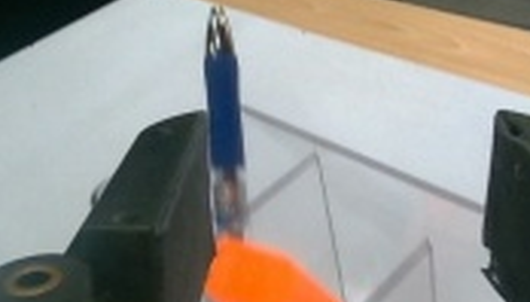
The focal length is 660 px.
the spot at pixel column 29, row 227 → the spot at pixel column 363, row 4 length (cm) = 31.4
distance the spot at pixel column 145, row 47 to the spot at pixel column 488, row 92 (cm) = 26.4
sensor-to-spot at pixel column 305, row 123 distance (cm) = 39.2
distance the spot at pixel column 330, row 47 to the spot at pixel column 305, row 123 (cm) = 8.8
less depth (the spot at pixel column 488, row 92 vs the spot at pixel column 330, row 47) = spot at pixel column 488, row 92
